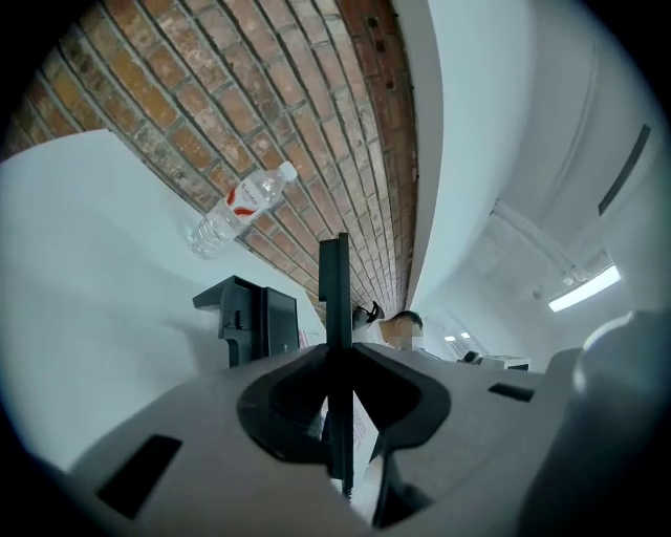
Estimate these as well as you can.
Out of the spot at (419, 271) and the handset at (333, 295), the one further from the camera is the spot at (419, 271).
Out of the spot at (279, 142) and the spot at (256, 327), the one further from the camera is the spot at (279, 142).
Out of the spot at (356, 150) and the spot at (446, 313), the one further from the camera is the spot at (446, 313).
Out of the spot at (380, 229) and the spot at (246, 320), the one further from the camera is the spot at (380, 229).
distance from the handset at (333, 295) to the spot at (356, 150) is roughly 48.0 centimetres
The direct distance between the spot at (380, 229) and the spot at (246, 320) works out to 70.3 centimetres.
